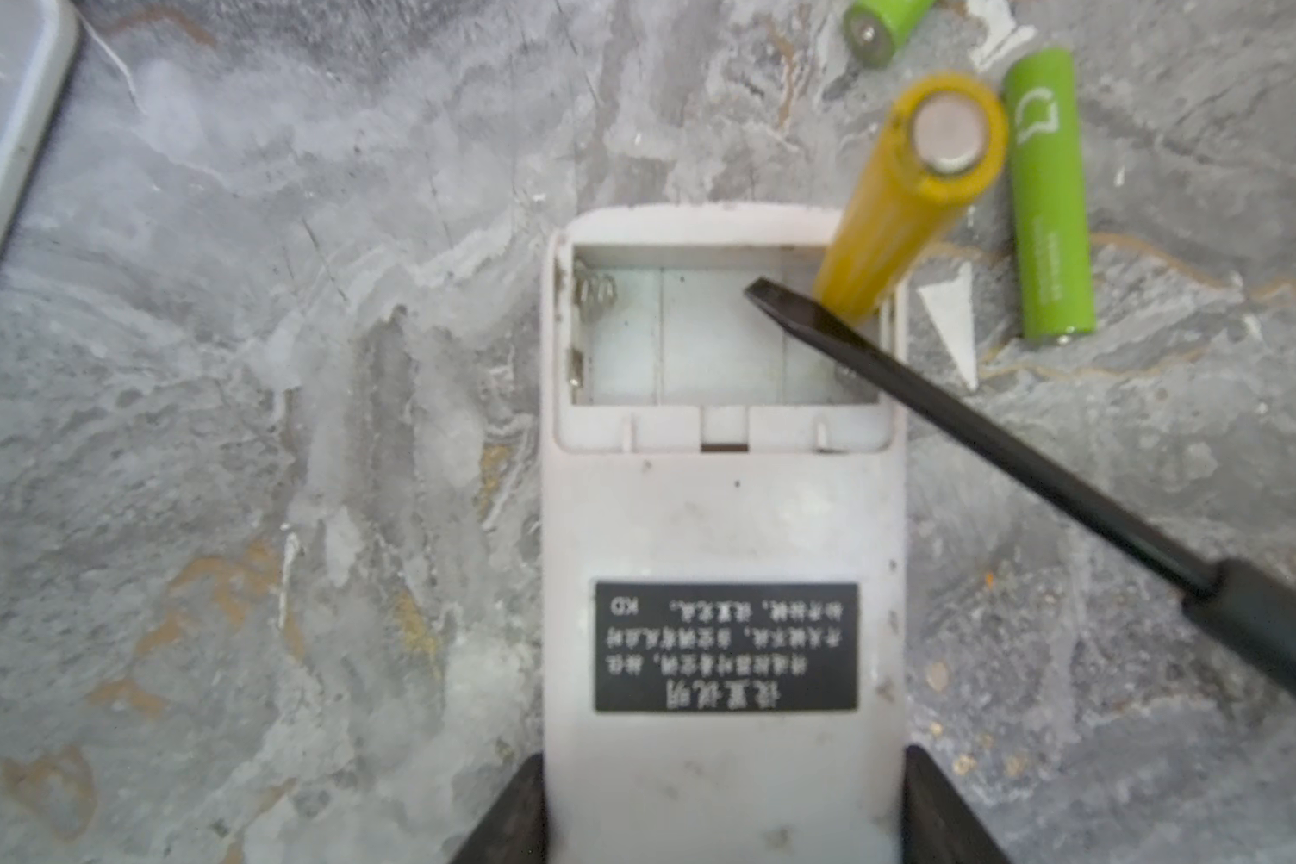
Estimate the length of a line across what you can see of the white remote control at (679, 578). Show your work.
Physical size: about 5.2 cm
Opposite edges: (542, 578), (906, 578)
Size in the image = 906 - 542 = 364 px
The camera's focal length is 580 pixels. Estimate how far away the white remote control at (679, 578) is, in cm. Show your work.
Distance from the camera = focal length * physical size / size in the image = 580 * 5.2 / 364 = 8.3 cm
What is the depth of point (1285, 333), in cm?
10.2
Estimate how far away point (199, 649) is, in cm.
9.7
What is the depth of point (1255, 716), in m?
0.101
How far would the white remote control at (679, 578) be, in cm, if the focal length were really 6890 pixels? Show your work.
Distance from the camera = focal length * physical size / size in the image = 6890 * 5.2 / 364 = 98.4 cm
